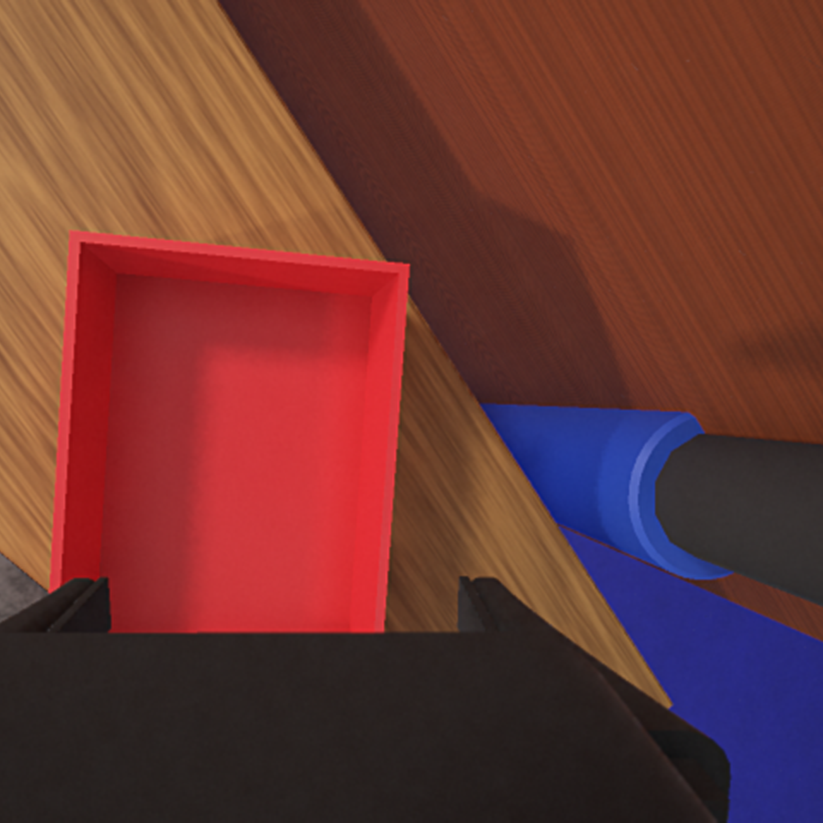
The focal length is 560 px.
Would you need to slide right to line up with the bin at pixel (228, 434)? (yes/no)
No
Would you need to slide right to line up with pixel (52, 278)? (yes/no)
No
As viewed from the wrist camera, by how much is the bin at pixel (228, 434) above or below the gripper's line?
Up by 0.1 cm
My hand camera: how far up or down to pixel (52, 278) from my aim?
Up by 7.6 cm
how far forward must the claw go to be level with the bin at pixel (228, 434)
Roughly 17.0 cm
Estimate how far from the lens pixel (52, 278) is.
Roughly 26.4 cm
